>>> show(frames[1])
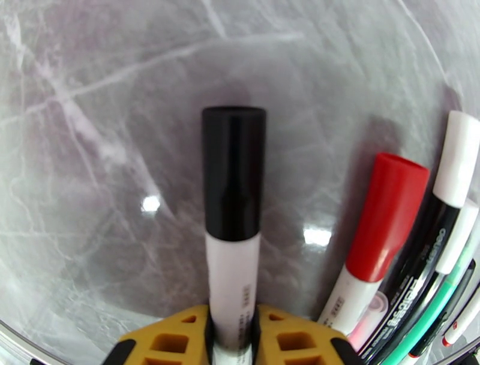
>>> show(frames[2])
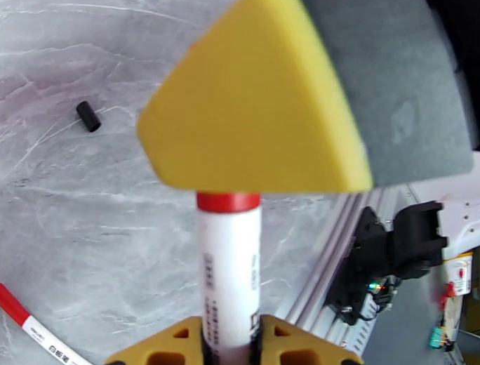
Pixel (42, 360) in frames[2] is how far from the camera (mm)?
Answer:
164
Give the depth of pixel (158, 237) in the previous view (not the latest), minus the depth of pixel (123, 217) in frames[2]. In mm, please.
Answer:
-180
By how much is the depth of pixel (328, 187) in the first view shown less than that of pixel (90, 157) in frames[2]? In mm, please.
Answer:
187
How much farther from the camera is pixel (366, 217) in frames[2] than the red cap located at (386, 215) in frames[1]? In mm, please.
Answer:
395
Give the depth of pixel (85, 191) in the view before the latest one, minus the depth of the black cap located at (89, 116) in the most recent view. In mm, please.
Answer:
-189
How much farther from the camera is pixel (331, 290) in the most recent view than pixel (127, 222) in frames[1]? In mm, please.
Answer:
282
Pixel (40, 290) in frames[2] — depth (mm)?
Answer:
190
